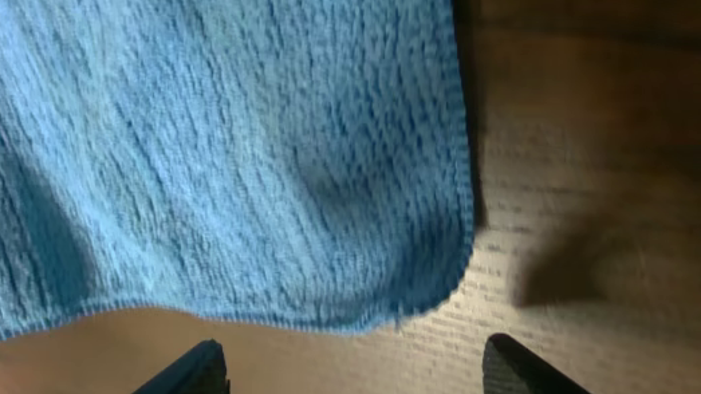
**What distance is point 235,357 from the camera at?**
6.3 in

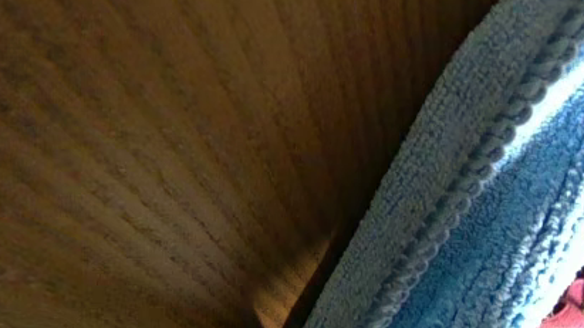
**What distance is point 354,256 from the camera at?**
3.3 in

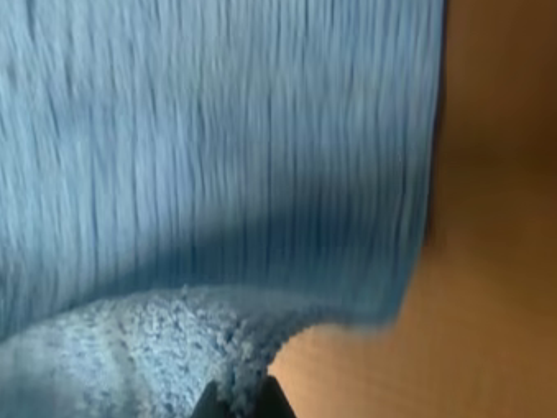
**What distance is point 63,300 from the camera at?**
6.9 in

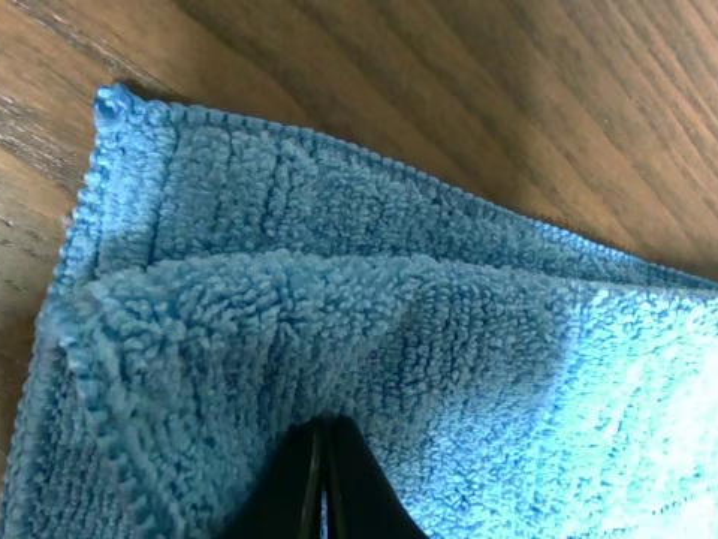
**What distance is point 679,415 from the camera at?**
5.7 in

